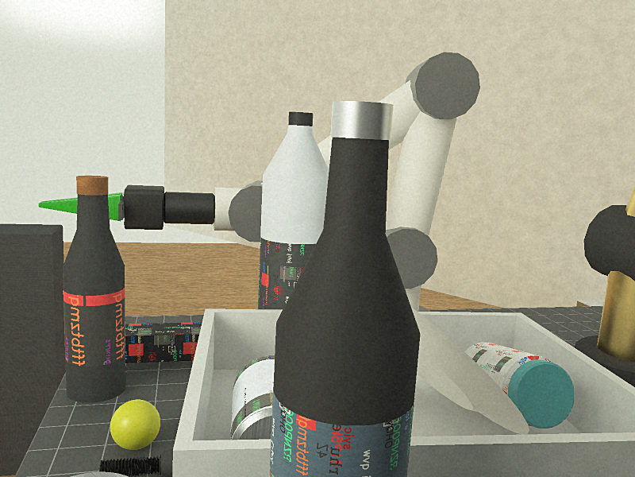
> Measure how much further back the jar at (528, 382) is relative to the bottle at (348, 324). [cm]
24.1
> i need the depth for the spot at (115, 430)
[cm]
47.7
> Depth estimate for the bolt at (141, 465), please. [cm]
44.5
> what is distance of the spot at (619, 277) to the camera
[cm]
67.6
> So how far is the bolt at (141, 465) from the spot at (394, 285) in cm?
29.6
